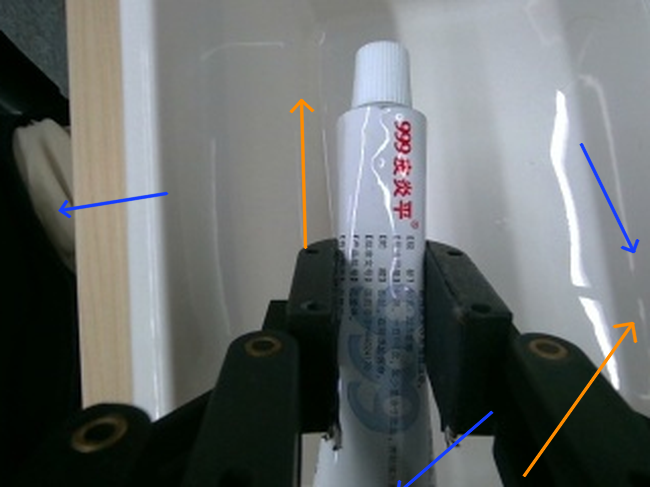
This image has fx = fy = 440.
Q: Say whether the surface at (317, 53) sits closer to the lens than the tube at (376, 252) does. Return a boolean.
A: false
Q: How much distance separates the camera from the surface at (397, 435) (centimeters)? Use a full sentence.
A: The distance between the lens and the surface at (397, 435) is 7.8 centimetres.
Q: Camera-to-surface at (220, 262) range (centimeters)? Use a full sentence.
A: The picture puts the surface at (220, 262) at a depth of 21.5 centimetres.
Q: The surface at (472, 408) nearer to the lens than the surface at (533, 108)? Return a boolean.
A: true
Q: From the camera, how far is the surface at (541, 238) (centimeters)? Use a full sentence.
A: The surface at (541, 238) appears at a camera distance of 18.6 centimetres.
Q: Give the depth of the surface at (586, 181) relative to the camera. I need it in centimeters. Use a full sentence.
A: The camera sees the surface at (586, 181) at a depth of 18.5 centimetres.
